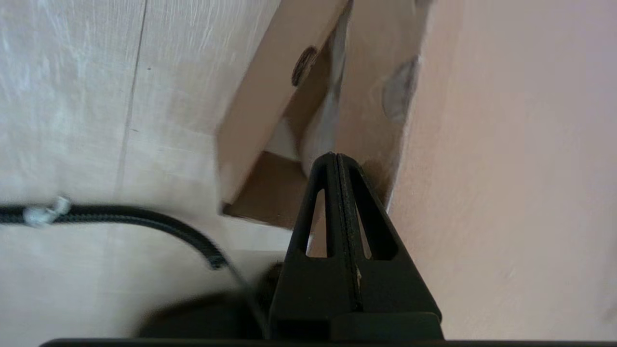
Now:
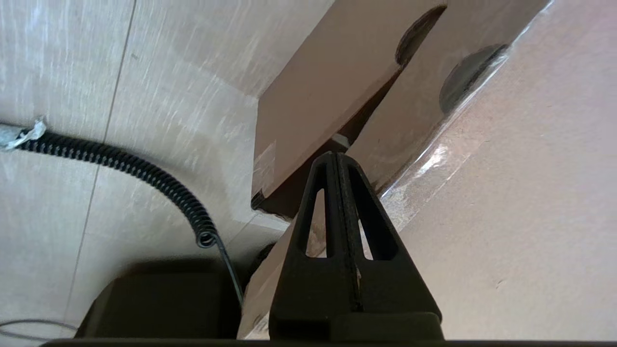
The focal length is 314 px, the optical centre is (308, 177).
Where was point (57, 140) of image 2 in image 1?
[79, 210]
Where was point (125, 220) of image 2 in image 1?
[140, 271]
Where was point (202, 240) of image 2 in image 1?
[212, 263]
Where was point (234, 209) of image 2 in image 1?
[235, 238]
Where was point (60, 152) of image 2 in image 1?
[82, 219]
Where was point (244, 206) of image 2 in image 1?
[242, 235]
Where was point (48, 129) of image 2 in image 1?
[71, 203]
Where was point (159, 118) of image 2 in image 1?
[160, 174]
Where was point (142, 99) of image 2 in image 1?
[144, 162]
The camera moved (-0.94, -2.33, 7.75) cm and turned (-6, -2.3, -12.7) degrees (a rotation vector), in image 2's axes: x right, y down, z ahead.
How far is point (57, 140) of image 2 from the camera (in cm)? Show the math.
Same point in image 1: (79, 210)
Lens distortion: small
Corrected for the turn = (79, 210) rotated by (6, 2.3, 12.7) degrees = (99, 128)
Disparity in x = 99 - 57 = 42 px
Pixels from centre = 99 - 308 = -209 px
Depth = (focal length × move right - pixels from centre × move ahead) / disparity = (314 × (-0.94) - (-209) × 7.75) / 42 = (-295.16 - (-1619.75)) / 42 = 1324.59 / 42 = 31.5 cm
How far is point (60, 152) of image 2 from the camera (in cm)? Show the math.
Same point in image 1: (82, 219)
Lens distortion: small
Corrected for the turn = (82, 219) rotated by (6, 2.3, 12.7) degrees = (101, 138)
Disparity in x = 101 - 60 = 41 px
Pixels from centre = 101 - 308 = -207 px
Depth = (focal length × move right - pixels from centre × move ahead) / disparity = (314 × (-0.94) - (-207) × 7.75) / 41 = (-295.16 - (-1604.25)) / 41 = 1309.09 / 41 = 31.9 cm
